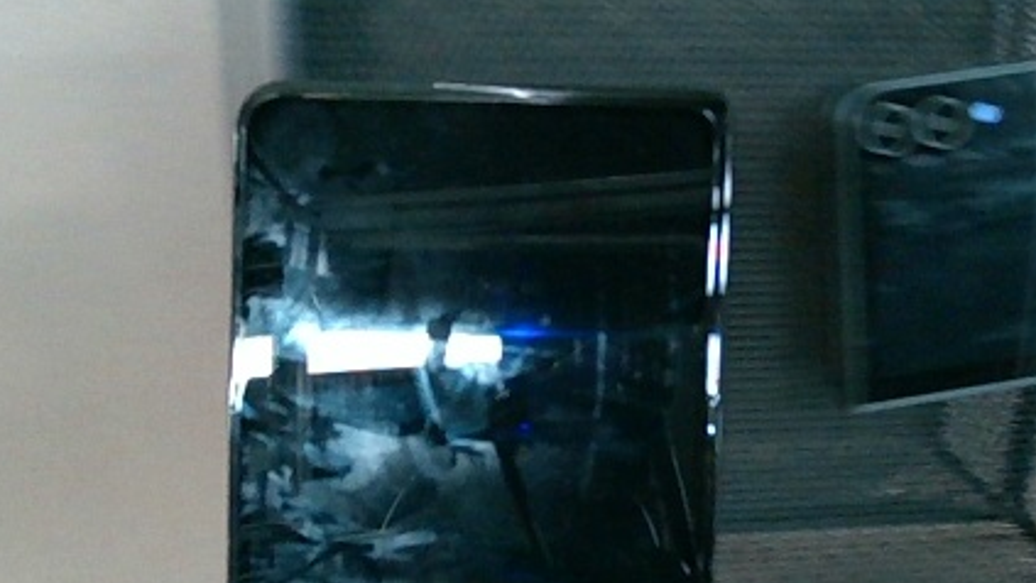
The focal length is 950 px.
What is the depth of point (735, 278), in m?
0.328
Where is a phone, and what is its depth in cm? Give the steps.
Pixel: (978, 175)
Edge pixels: (977, 70), (986, 388)
Apparent size = sqrt((986 - 977)^2 + (388 - 70)^2) = 318 px
True size ≈ 8.0 cm
Depth = focal length * true size / apparent size = 950 * 8.0 / 318 = 23.9 cm
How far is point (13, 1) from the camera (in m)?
0.324
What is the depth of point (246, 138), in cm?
13.5
